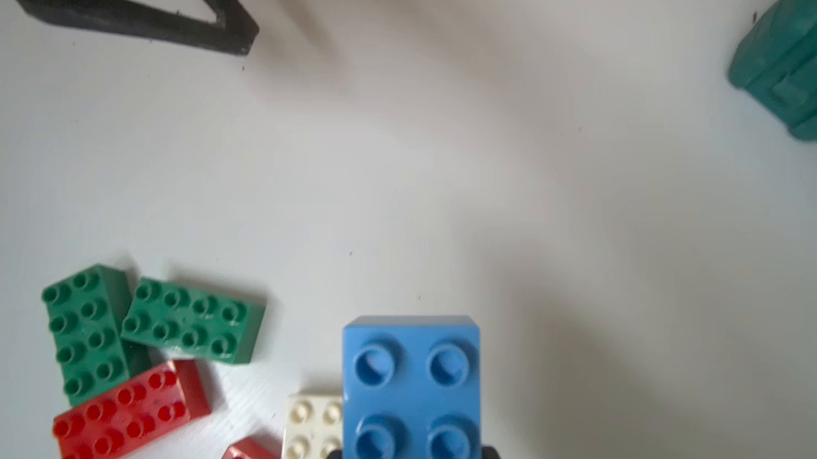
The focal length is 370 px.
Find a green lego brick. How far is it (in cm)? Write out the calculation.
Location: (89, 298)
Edges: (77, 273), (110, 388)
Size in pixels = sqrt((110 - 77)**2 + (388 - 273)**2) = 120 px
True size ~ 6.3 cm
Distance = focal length * true size / size in pixels = 370 * 6.3 / 120 = 19.4 cm
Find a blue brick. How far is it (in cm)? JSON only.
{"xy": [410, 358], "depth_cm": 8.3}
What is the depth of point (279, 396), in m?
0.20
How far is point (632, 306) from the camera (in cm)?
21.2
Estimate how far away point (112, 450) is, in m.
0.18
